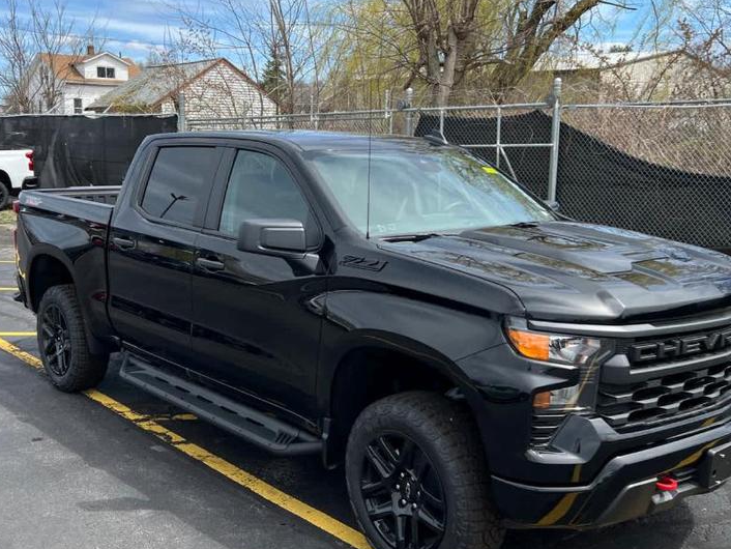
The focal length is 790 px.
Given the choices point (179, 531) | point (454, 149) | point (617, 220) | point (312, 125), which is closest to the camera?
point (179, 531)

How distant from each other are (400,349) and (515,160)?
9.00 m

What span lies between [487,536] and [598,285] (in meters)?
1.06

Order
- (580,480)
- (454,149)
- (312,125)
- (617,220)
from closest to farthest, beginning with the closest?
(580,480), (454,149), (617,220), (312,125)

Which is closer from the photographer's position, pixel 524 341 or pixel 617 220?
pixel 524 341

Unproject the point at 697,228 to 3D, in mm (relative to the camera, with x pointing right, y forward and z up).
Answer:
(4349, 10325, 604)

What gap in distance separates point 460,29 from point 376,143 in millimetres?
10616

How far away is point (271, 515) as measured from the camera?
3.92 m

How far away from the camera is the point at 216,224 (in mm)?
4300

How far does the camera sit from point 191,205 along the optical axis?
4541 millimetres

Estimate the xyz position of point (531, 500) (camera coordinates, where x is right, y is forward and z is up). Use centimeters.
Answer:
(60, 285, -82)

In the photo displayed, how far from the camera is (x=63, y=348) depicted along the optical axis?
5771 millimetres

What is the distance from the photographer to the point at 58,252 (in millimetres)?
5611

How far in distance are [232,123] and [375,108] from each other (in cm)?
315

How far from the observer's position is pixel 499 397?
2.85 meters

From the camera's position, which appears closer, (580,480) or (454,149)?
(580,480)

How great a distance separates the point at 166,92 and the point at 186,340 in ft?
78.8

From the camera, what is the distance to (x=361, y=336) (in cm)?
334

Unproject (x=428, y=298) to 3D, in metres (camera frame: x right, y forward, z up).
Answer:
(0.25, 3.13, -0.10)

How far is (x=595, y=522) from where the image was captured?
114 inches

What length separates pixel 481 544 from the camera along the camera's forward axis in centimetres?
306

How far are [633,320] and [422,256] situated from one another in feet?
2.92

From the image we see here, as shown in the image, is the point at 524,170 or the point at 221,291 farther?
the point at 524,170
